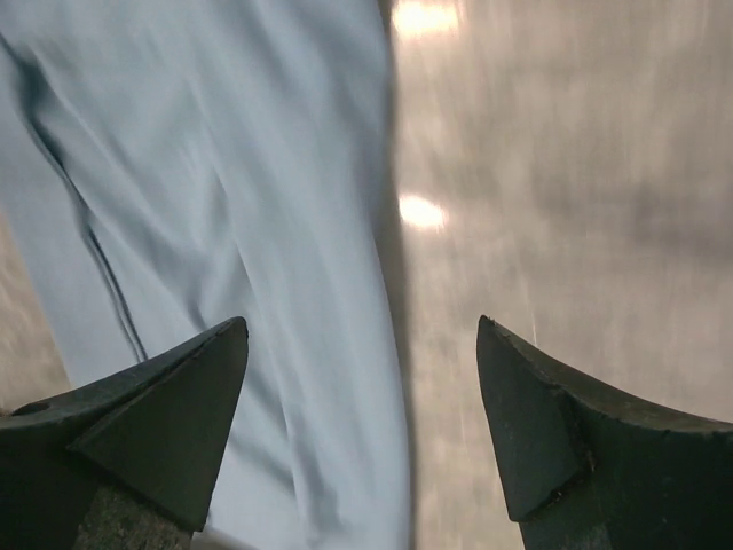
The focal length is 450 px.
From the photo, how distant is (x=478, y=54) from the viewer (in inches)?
6.90

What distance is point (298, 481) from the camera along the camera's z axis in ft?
1.08

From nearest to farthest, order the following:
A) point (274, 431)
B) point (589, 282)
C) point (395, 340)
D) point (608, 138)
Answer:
1. point (608, 138)
2. point (589, 282)
3. point (395, 340)
4. point (274, 431)

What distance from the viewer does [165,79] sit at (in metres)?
0.23

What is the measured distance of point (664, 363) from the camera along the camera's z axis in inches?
7.80

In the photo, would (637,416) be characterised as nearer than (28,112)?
Yes

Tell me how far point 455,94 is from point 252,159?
0.10m

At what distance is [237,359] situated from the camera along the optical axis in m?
0.14

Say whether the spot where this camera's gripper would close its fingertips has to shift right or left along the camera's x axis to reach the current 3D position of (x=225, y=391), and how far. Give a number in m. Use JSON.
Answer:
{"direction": "left", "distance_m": 0.037}

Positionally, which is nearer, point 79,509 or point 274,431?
point 79,509

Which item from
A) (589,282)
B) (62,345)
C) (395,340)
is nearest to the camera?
(589,282)

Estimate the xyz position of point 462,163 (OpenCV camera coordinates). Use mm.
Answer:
(37, -47, 195)

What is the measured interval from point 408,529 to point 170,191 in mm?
272

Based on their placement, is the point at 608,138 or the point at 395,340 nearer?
the point at 608,138

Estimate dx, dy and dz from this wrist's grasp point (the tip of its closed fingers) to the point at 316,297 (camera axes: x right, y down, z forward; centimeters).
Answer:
(-2.6, -0.5, 9.3)

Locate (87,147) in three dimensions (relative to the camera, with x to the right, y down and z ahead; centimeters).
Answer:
(-17.2, -7.5, 26.6)

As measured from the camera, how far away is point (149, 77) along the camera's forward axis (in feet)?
0.75

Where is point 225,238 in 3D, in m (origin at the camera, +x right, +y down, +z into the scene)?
(-0.085, -0.019, 0.255)

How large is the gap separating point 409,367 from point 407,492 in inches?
3.97

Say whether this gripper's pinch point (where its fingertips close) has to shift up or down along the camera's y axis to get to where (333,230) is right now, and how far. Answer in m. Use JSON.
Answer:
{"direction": "up", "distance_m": 0.038}

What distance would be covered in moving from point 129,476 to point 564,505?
77mm

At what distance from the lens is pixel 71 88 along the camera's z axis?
251 mm

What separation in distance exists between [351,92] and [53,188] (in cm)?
22.1

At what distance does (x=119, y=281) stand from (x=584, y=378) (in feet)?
1.02

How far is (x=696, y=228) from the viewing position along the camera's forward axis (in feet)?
0.56

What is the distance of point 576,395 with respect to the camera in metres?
0.08

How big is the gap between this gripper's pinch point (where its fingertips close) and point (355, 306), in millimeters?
86
